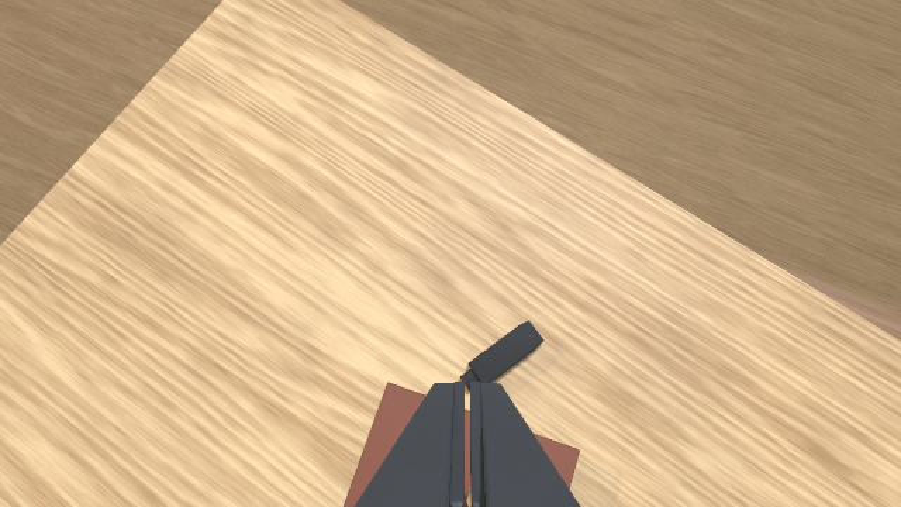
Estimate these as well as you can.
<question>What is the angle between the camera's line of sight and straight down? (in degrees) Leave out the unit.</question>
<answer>14</answer>
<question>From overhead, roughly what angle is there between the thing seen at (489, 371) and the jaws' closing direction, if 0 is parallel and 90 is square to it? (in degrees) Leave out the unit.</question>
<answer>36</answer>
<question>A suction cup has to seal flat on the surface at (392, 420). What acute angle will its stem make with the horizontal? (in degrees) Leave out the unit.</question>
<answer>90</answer>
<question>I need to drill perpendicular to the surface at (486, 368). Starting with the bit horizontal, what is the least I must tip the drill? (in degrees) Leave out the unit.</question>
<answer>90</answer>
